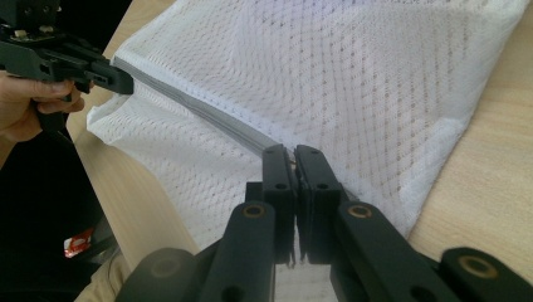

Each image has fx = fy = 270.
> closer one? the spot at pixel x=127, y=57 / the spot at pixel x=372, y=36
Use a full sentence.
From the camera's viewpoint, the closer of the spot at pixel x=127, y=57 and the spot at pixel x=372, y=36 is the spot at pixel x=372, y=36.
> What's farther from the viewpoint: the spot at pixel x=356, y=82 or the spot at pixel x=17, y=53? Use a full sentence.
Out of the spot at pixel x=356, y=82 and the spot at pixel x=17, y=53, the one further from the camera is the spot at pixel x=17, y=53.
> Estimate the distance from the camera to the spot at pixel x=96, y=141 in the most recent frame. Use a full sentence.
The z-distance from the camera to the spot at pixel x=96, y=141 in the most recent frame is 0.384m.
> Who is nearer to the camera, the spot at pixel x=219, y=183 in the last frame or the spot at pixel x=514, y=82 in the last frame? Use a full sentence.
Comparing the spot at pixel x=219, y=183 in the last frame and the spot at pixel x=514, y=82 in the last frame, the smaller distance from the camera belongs to the spot at pixel x=514, y=82 in the last frame.
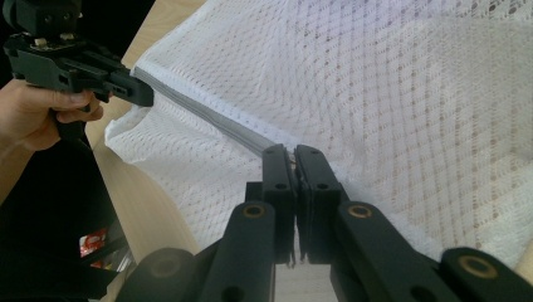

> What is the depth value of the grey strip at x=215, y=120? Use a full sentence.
Measured from the camera, the grey strip at x=215, y=120 is 0.178m away.
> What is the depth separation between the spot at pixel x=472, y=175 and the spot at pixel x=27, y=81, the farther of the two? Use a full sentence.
With the spot at pixel x=472, y=175 set to zero depth, the spot at pixel x=27, y=81 sits at 0.123m.
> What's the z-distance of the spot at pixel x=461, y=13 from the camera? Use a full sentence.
Seen from the camera, the spot at pixel x=461, y=13 lies at a depth of 0.122m.
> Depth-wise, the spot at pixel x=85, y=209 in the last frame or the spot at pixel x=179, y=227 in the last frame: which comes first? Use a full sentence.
Between the spot at pixel x=179, y=227 in the last frame and the spot at pixel x=85, y=209 in the last frame, the nearer to the camera turns out to be the spot at pixel x=179, y=227 in the last frame.
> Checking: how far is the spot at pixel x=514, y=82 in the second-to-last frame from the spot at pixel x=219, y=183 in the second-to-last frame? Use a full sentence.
A string stretched from the spot at pixel x=514, y=82 in the second-to-last frame to the spot at pixel x=219, y=183 in the second-to-last frame would measure 0.153m.
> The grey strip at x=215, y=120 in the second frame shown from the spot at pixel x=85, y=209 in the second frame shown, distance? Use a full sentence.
A straight line from the grey strip at x=215, y=120 in the second frame shown to the spot at pixel x=85, y=209 in the second frame shown would be 1.469m long.
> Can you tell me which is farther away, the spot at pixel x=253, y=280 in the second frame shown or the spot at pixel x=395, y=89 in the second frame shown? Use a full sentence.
As for the spot at pixel x=253, y=280 in the second frame shown and the spot at pixel x=395, y=89 in the second frame shown, the farther away is the spot at pixel x=395, y=89 in the second frame shown.
